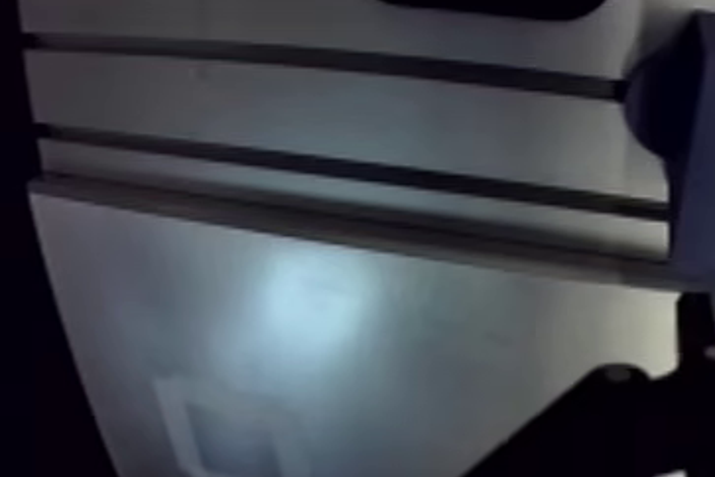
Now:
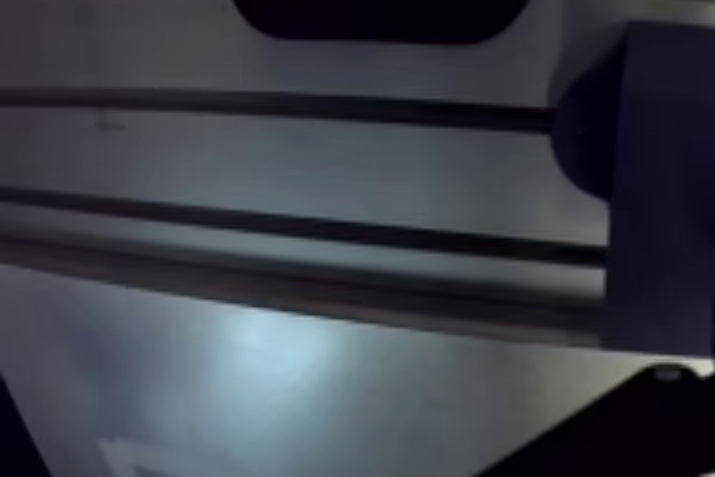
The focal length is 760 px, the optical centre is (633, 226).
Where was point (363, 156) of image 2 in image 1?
[453, 113]
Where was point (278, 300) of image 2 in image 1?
[359, 240]
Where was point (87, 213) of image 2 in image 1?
[173, 157]
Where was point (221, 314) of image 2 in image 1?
[298, 250]
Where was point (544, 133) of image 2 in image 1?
[616, 101]
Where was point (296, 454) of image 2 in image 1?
[354, 388]
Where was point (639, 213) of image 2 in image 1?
[712, 157]
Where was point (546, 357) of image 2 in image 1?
[600, 297]
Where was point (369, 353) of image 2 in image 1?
[437, 289]
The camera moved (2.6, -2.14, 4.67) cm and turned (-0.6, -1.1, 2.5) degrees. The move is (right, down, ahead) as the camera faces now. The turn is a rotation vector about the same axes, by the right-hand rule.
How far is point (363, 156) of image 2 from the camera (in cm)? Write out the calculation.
Match in image 1: (453, 113)
Lens distortion: too large to triangulate
Estimated depth ~ 25.5 cm
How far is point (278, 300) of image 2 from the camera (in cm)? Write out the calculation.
Match in image 1: (359, 240)
Lens distortion: too large to triangulate
Estimated depth ~ 27.7 cm
